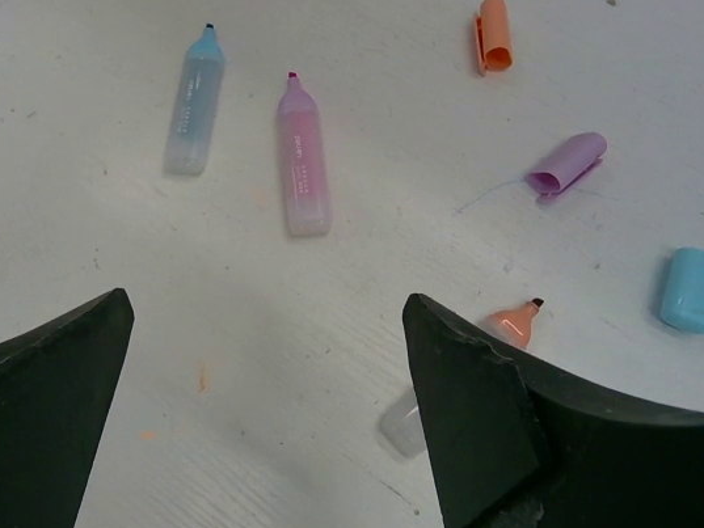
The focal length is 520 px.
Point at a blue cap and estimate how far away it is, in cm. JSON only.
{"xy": [682, 290], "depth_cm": 25.1}
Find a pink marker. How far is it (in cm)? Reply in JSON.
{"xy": [303, 156], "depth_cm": 29.0}
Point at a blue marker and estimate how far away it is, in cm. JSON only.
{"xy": [194, 101], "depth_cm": 30.5}
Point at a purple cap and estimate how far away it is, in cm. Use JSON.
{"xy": [565, 165], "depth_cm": 27.0}
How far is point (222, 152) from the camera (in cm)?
30.5
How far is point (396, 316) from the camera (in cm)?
26.9
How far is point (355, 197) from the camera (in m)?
0.292
